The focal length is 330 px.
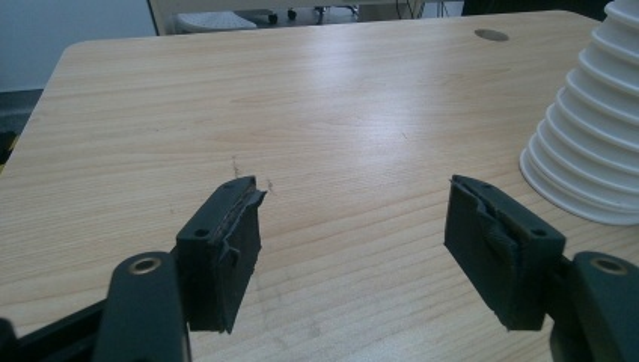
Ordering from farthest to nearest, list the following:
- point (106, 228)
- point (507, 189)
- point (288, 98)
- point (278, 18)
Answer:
1. point (278, 18)
2. point (288, 98)
3. point (507, 189)
4. point (106, 228)

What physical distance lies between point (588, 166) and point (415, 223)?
0.362ft

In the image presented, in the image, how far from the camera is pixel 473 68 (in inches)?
14.94

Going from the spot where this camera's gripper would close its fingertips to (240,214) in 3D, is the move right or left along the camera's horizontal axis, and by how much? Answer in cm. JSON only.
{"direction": "left", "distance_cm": 3.0}

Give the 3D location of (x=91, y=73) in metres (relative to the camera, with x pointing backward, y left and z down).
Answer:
(-0.328, 0.230, -0.109)

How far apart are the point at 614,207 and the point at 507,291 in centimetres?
19.0

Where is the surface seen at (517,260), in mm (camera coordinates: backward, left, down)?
(-70, -43, 17)

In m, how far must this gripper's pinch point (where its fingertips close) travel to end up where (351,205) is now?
0.100

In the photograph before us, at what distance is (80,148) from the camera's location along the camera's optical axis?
0.242m

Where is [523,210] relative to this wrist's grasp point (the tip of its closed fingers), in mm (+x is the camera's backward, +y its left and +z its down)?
(35, -39, 1)

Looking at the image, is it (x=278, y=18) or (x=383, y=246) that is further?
(x=278, y=18)

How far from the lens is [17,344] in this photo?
0.053m

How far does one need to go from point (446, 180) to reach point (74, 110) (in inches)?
12.25

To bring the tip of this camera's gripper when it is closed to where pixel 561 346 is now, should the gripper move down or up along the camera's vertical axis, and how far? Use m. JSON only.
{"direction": "down", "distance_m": 0.026}

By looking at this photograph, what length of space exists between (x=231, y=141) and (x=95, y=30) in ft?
4.451

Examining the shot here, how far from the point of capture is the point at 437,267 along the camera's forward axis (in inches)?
7.10

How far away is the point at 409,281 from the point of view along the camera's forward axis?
17.4 centimetres

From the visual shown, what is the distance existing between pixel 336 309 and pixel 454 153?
16.3 centimetres

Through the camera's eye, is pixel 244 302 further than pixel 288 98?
No

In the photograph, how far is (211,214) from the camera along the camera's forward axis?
77 mm

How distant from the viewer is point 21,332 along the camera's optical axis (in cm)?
14.3

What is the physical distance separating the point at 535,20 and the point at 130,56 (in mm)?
608

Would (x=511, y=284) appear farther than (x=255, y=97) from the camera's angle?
No

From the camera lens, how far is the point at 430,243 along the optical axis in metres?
0.192

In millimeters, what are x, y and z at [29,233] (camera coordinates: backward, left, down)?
(-186, 166, 30)

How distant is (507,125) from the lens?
292 mm

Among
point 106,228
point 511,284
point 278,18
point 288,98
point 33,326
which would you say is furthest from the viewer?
point 278,18
